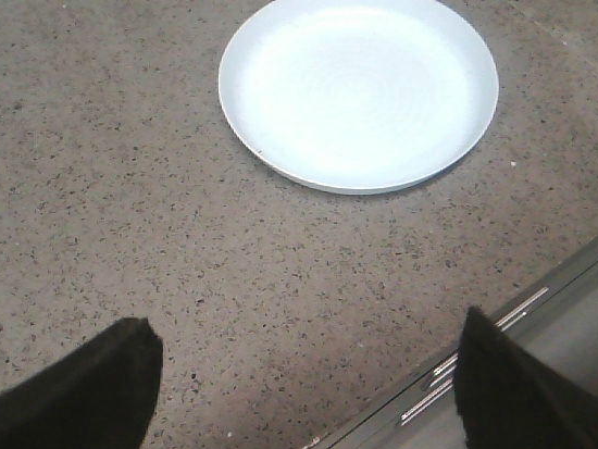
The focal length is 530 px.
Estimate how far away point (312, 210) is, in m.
0.327
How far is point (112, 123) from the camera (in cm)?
36.3
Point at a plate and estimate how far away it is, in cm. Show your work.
Position in the image: (357, 97)
Endpoints: (220, 96), (497, 96)
Size in pixels = 497 − 220 = 277 px
Physical size ≈ 18.0 cm
Depth = focal length × physical size ÷ size in pixels = 530 × 18.0 ÷ 277 = 34.4 cm
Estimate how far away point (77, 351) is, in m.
0.093
